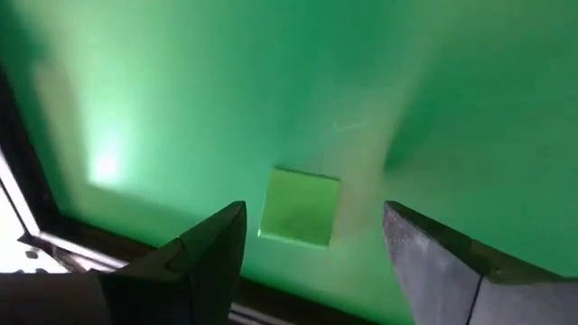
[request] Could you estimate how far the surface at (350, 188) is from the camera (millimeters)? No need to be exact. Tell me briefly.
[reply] Roughly 127 mm.
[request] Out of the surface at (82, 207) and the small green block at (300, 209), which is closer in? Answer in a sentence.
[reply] The closer one is the small green block at (300, 209).
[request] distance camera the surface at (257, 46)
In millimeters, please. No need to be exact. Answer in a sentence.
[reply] It's about 102 mm away.
